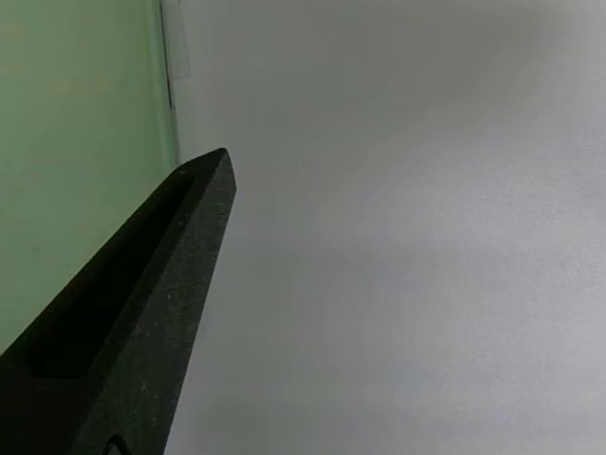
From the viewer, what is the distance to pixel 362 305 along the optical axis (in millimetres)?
250

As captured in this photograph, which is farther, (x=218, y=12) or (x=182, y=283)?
(x=218, y=12)

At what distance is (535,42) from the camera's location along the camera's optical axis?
8.40 inches

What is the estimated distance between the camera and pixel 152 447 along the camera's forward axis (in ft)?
0.300

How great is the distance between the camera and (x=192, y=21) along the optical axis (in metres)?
0.240

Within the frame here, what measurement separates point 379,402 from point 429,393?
1.9cm

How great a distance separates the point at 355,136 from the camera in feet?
0.773

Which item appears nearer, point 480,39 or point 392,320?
point 480,39

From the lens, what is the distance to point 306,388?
10.37 inches

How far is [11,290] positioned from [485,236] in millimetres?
179

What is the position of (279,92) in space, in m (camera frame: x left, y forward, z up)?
(0.007, 0.239, 0.047)

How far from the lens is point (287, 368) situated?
263 mm

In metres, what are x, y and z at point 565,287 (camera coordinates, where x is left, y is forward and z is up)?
(-0.093, 0.230, -0.022)

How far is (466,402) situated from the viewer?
249 mm

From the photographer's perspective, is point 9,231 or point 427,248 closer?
point 427,248

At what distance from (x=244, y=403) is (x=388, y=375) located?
5.7 cm

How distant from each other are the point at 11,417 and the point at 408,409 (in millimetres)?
200

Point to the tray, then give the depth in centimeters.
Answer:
(42,34), 25.3 centimeters
